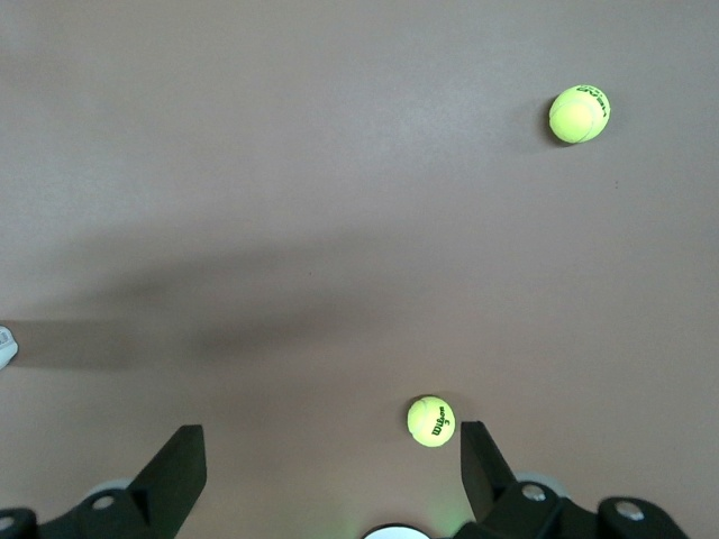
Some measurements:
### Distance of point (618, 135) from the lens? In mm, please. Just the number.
566

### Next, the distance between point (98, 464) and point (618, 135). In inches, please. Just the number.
36.2

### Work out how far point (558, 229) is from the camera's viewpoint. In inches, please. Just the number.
23.4

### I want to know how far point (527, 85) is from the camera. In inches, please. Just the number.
21.9

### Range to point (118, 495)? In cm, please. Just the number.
10.4

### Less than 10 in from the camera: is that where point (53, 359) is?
No

